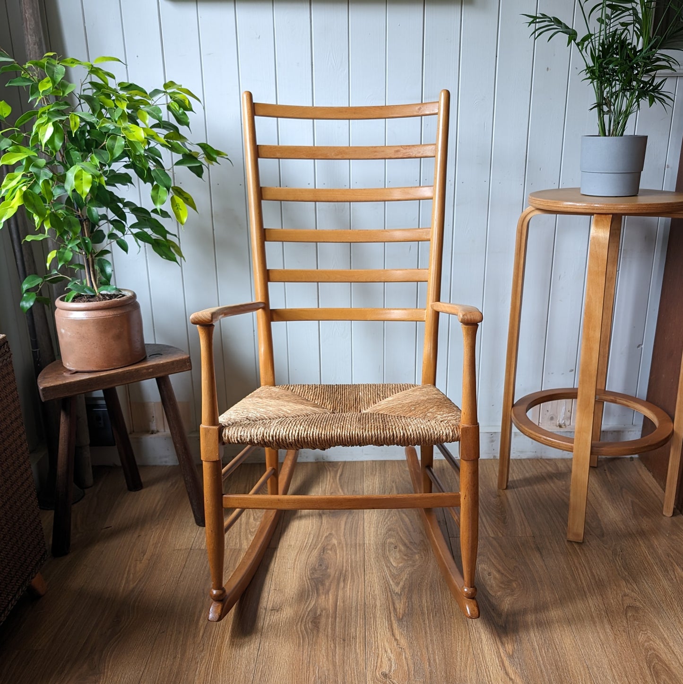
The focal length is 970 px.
the grey plant pot located at 612,165 how wide
1: 0.14 metres
2: 0.10 metres
3: 0.30 metres
4: 0.21 metres
Answer:
1
Would a ruler show the glazed clay pot located at 99,333 as wider than 0.4 metres?
1: No
2: Yes
Answer:
1
distance from the bentwood leg located at 589,367 to the circular stretcher ring located at 595,446?
1: 0.18 metres
2: 0.31 metres
Answer:
1
